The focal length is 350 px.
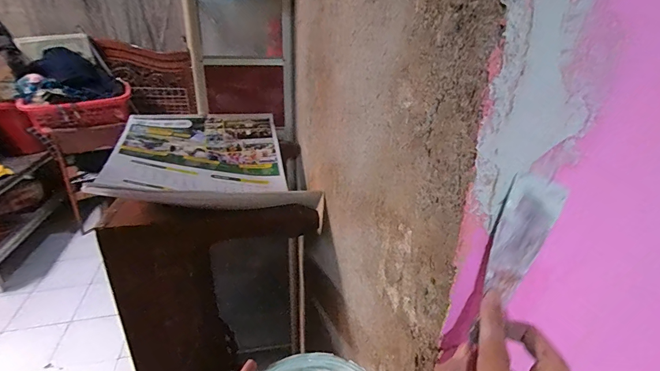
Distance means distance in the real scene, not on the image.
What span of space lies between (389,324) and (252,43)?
3.198ft

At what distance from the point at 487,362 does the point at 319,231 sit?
56.9cm

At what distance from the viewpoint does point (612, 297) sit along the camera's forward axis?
1.923ft

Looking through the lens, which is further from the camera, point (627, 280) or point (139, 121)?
point (139, 121)

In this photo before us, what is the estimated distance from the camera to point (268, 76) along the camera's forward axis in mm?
1150

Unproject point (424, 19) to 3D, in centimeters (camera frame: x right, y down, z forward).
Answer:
(7.2, -12.7, 27.2)

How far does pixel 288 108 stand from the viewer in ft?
3.879

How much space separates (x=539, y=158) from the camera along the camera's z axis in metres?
0.235

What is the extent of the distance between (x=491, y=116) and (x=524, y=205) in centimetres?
7.4

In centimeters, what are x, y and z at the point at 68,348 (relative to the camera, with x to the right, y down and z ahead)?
(-134.2, 84.0, 181.4)

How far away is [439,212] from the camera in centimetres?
27.2

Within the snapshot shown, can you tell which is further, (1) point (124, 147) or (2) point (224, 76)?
(2) point (224, 76)

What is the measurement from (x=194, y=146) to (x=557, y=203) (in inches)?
37.67

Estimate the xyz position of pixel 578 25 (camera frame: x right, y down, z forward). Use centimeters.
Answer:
(13.9, -9.0, 20.0)

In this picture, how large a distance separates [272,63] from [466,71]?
99.9 centimetres

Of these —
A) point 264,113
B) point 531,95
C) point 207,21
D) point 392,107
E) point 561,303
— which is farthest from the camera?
point 264,113

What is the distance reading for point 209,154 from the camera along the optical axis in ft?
3.326

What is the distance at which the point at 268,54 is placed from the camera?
1.125 m

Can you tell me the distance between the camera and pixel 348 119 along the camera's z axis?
0.512m

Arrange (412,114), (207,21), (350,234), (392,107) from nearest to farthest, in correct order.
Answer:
1. (412,114)
2. (392,107)
3. (350,234)
4. (207,21)

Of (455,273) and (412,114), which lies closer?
(455,273)

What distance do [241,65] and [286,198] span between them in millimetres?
583

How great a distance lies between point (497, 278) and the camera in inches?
9.86
